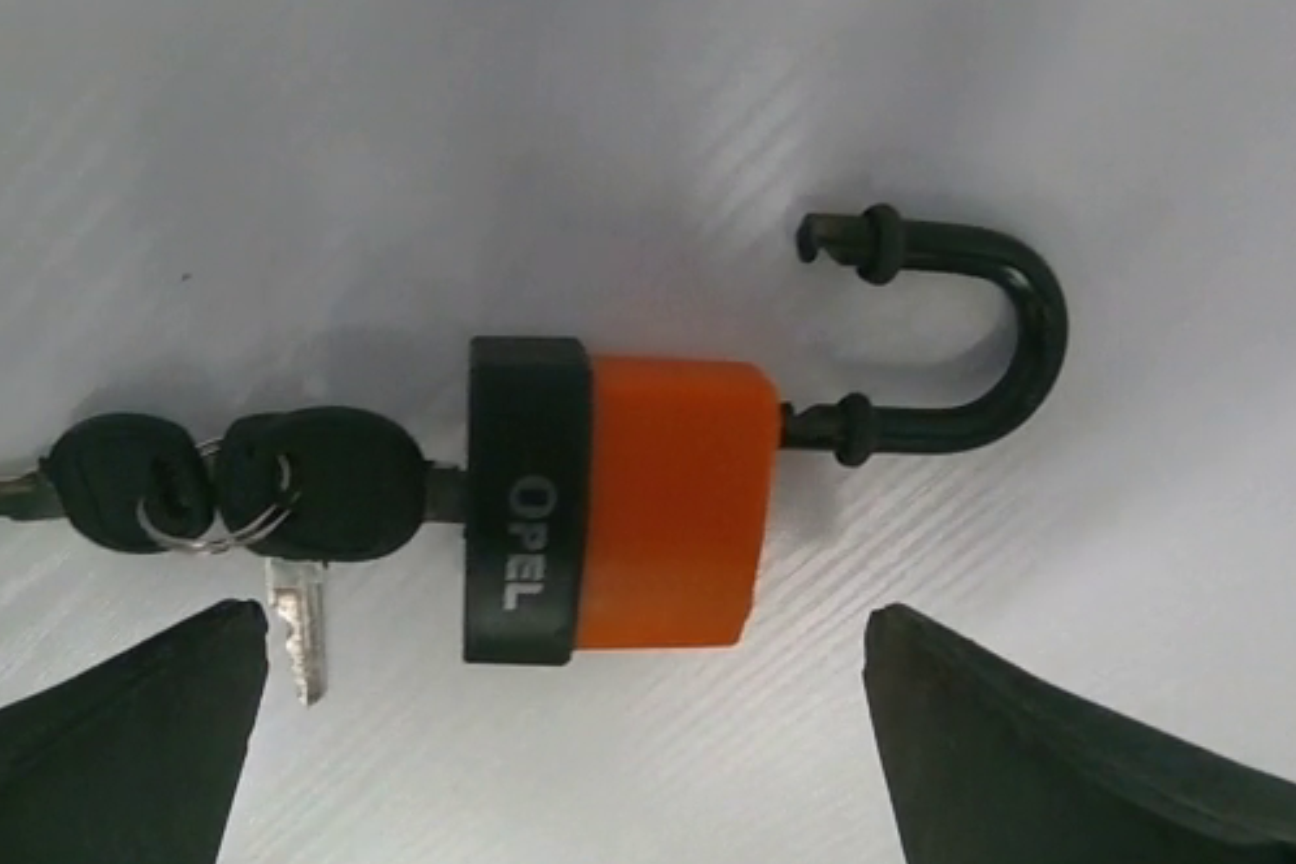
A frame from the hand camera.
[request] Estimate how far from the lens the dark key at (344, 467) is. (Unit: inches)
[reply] 5.4
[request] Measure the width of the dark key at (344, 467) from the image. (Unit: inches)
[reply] 0.9
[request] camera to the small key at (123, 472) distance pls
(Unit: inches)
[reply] 5.8
